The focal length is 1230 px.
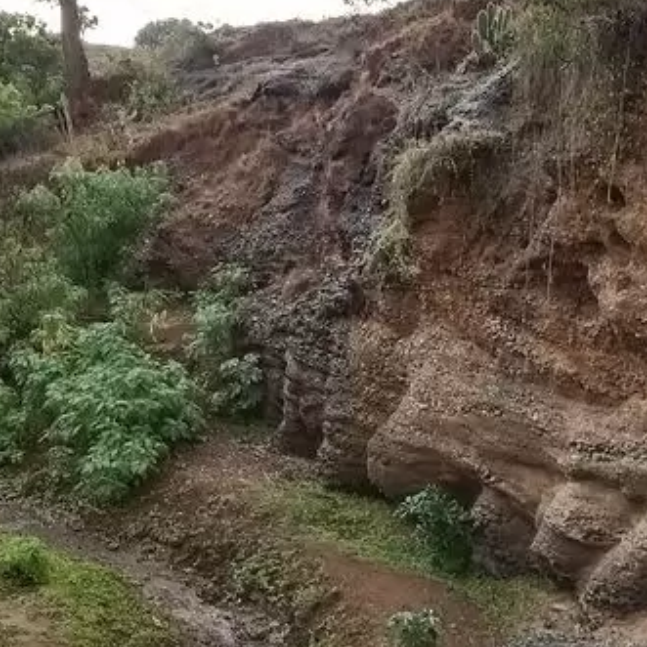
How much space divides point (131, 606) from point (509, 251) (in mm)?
4558

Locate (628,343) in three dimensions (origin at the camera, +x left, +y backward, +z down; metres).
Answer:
(-2.43, -9.77, 0.16)

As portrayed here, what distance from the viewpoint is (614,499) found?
9.56 meters

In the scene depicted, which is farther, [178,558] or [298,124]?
[298,124]

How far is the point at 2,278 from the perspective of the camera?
58.1ft

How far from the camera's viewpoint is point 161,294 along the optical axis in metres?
16.7

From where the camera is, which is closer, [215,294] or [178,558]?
[178,558]

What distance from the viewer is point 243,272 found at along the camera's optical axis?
16070 millimetres

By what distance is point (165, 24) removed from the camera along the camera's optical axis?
105 feet

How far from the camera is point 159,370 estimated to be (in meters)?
14.3

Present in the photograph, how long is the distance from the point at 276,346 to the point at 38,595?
4901 mm

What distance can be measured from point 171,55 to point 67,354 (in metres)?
11.8

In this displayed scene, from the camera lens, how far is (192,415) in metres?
13.8

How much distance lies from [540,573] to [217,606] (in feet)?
9.65

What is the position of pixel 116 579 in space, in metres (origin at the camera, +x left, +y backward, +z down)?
(1.87, -11.17, 2.32)

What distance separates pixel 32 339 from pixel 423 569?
7.11 m

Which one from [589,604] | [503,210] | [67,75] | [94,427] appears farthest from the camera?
[67,75]

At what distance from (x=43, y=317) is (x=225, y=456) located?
3831mm

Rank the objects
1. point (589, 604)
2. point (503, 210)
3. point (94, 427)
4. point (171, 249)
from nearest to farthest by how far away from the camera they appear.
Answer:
point (589, 604)
point (503, 210)
point (94, 427)
point (171, 249)

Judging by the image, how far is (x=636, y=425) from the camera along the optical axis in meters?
9.51

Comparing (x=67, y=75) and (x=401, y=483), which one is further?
(x=67, y=75)

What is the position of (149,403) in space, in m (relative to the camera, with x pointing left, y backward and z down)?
(1.92, -13.74, 0.89)

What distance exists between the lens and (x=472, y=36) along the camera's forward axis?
1537 centimetres
